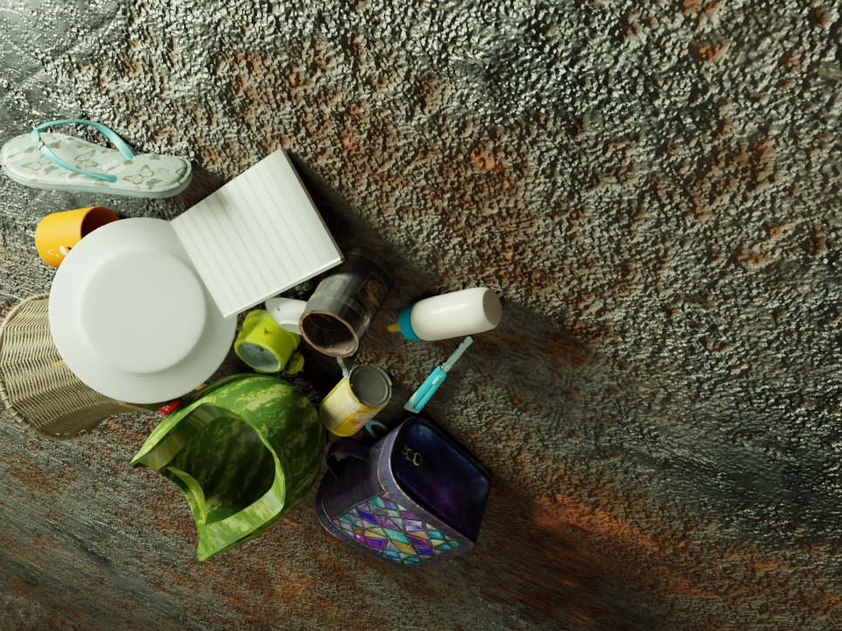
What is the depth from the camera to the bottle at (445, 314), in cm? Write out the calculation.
Edges: (388, 328), (501, 305)
True span parallel to the image plane ≈ 13.4 cm
Span in the image = sqrt((501 - 388)^2 + (328 - 305)^2) = 115 px
Focal length ≈ 800 px
Depth = focal length * true span / span in the image = 800 * 13.4 / 115 = 93.2 cm
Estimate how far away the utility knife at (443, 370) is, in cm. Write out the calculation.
Edges: (469, 336), (409, 412)
True span parallel to the image plane ≈ 12.4 cm
Span in the image = sqrt((469 - 409)^2 + (412 - 336)^2) = 97 px
Depth = focal length * true span / span in the image = 800 * 12.4 / 97 = 102.3 cm
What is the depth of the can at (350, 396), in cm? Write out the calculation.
Edges: (326, 428), (384, 370)
True span parallel to the image plane ≈ 11.4 cm
Span in the image = sqrt((384 - 326)^2 + (428 - 370)^2) = 82 px
Depth = focal length * true span / span in the image = 800 * 11.4 / 82 = 111.2 cm
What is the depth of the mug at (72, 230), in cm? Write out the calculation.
Edges: (42, 259), (107, 208)
True span parallel to the image plane ≈ 11.6 cm
Span in the image = sqrt((107 - 42)^2 + (259 - 208)^2) = 83 px
Depth = focal length * true span / span in the image = 800 * 11.6 / 83 = 111.8 cm
